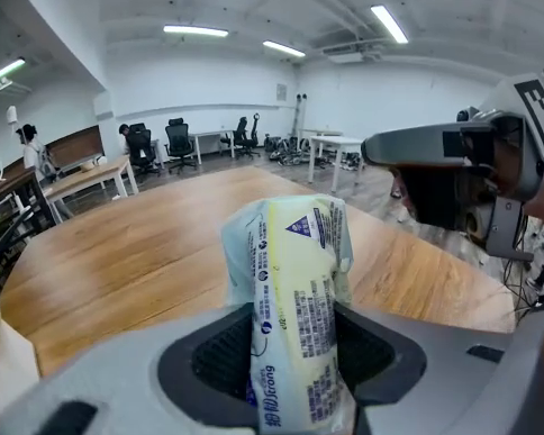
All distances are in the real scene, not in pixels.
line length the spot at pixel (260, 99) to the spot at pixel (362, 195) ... 4.63 metres
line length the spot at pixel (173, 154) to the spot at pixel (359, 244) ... 4.21 metres
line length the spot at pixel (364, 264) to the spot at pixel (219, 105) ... 5.57 metres
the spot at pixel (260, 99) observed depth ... 4.98 metres
